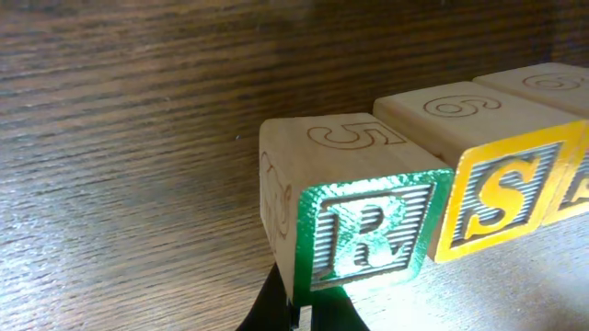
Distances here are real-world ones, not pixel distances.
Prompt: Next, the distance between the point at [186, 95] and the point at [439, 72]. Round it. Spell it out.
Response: six centimetres

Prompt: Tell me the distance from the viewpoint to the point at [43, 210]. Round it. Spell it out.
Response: seven centimetres

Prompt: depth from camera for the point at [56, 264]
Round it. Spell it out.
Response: seven centimetres

